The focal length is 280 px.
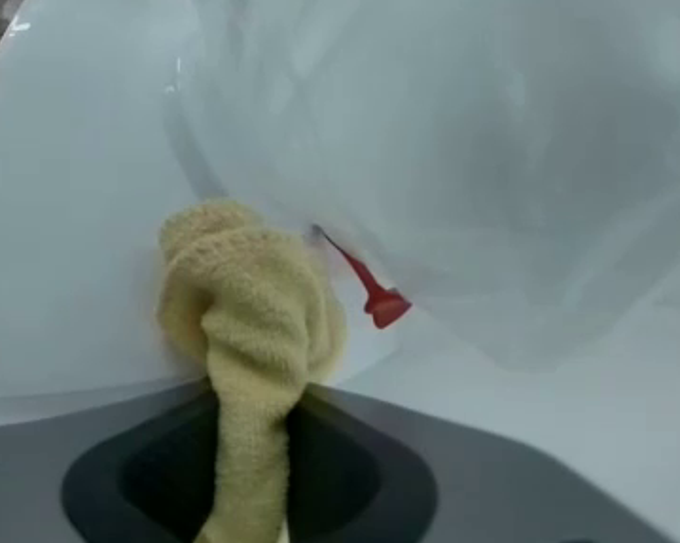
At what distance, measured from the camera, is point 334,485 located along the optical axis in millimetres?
76

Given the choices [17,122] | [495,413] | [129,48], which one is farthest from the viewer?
[495,413]

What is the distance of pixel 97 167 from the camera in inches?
2.73

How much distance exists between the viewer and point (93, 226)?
7.0 centimetres

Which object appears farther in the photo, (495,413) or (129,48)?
(495,413)

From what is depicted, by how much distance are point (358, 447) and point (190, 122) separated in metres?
0.123

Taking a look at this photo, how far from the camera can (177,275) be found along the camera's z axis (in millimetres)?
81

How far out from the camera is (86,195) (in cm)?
6.7

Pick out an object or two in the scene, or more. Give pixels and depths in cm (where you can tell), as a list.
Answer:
- bottle (499, 50)
- yellow cloth (243, 324): 8.8 cm

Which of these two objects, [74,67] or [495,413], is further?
[495,413]

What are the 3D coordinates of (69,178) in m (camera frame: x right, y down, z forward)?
(-0.085, -0.029, 0.062)

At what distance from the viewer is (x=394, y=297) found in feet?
0.390

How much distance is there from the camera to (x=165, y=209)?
89mm

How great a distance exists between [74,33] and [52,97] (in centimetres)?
3.6

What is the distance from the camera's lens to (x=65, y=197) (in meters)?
0.062

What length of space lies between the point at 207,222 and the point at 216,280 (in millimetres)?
21

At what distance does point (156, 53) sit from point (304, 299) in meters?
0.121

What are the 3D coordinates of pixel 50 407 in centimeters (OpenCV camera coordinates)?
(-8.7, 4.8, 5.7)
